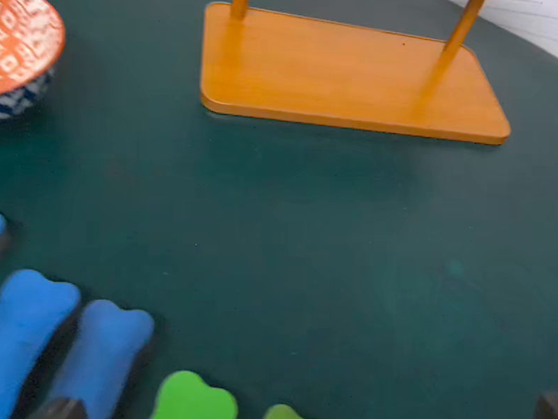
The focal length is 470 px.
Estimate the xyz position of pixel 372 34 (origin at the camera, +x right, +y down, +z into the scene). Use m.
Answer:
(0.104, -0.182, 0.508)

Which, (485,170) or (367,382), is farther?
(485,170)

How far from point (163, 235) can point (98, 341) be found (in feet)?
0.259

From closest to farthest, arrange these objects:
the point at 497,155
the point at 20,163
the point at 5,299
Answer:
the point at 5,299 → the point at 20,163 → the point at 497,155

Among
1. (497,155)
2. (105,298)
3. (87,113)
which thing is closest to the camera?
(105,298)

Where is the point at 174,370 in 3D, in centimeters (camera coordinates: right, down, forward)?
(-5.9, 8.4, 27.9)

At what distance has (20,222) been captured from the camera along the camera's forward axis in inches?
12.04

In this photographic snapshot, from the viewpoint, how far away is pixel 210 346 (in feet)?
0.954

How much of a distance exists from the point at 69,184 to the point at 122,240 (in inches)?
2.21

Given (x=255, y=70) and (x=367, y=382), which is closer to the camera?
(x=367, y=382)

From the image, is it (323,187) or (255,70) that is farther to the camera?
(255,70)

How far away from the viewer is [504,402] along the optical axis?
0.314m

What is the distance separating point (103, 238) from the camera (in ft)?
1.025

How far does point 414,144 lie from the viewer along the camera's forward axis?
1.450 ft

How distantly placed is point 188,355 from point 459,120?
0.330m

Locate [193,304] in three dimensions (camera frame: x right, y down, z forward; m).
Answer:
(-0.053, 0.053, 0.302)

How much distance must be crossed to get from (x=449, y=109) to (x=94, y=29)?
13.71 inches

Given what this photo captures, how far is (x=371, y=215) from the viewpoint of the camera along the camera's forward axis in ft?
1.243

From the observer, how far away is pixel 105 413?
0.251 meters

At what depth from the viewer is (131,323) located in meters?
0.274

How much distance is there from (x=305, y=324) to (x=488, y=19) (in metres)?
0.495

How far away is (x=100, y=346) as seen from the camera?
10.43 inches

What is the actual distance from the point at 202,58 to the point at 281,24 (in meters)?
0.104
